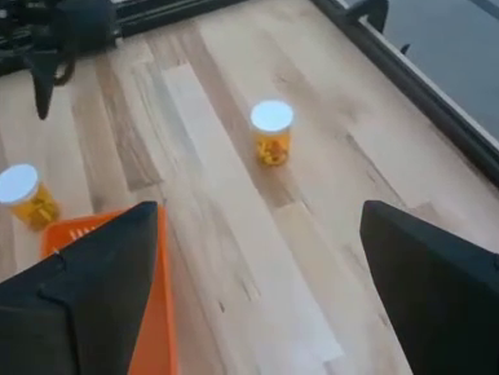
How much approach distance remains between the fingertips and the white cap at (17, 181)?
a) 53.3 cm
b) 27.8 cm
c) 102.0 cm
b
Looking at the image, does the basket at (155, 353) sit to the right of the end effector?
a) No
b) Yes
a
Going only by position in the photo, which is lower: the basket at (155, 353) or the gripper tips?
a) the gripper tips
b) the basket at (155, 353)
b
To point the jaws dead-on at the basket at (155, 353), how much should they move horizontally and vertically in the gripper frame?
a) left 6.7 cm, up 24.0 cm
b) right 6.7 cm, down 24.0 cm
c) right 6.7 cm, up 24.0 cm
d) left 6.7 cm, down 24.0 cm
d
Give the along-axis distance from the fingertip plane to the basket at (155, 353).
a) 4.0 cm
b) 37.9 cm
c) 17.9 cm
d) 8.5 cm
c
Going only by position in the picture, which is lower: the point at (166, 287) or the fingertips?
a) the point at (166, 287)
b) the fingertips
a
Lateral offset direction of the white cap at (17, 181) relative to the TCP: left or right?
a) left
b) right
a
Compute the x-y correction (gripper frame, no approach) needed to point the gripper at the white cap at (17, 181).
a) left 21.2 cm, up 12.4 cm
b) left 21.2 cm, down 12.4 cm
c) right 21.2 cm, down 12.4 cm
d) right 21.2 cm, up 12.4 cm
b
